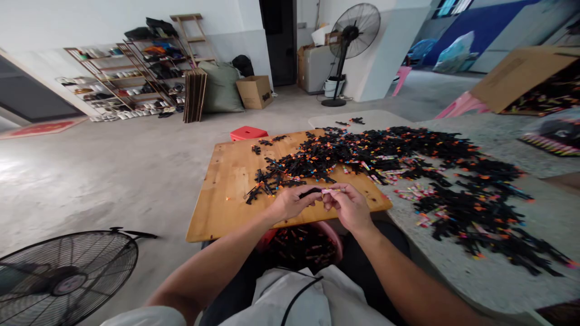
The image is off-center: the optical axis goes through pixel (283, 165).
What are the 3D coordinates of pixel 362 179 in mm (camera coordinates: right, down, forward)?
(321, 76, 582)

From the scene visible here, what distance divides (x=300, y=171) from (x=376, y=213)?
32.5 cm

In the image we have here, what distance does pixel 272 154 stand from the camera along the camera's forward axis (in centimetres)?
75.3

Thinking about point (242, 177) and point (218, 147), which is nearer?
point (242, 177)

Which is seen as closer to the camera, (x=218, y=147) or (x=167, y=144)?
(x=218, y=147)

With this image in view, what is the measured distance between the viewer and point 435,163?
2.123ft

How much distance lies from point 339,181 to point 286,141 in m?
0.42

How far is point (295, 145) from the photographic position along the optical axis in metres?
0.79

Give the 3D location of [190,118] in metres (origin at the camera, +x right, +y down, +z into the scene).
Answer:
(-1.583, -1.052, 2.441)

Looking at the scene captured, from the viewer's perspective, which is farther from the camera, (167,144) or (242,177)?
(167,144)

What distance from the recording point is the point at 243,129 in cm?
133.7

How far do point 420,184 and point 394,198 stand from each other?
6.21 inches

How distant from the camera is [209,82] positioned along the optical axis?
245.1cm

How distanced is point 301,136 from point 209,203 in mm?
655

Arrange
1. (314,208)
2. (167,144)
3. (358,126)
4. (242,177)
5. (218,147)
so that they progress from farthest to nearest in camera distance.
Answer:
1. (167,144)
2. (358,126)
3. (218,147)
4. (242,177)
5. (314,208)

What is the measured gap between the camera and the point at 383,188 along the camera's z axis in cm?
55.1

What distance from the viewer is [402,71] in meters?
2.24

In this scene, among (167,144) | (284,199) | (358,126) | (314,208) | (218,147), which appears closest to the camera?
(284,199)

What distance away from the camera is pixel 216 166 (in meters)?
0.72

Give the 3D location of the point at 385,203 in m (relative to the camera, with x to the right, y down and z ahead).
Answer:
(0.350, 0.174, 0.492)

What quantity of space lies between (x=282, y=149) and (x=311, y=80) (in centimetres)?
315.2

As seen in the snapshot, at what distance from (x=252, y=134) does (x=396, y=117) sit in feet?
3.71

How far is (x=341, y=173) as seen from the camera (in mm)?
605
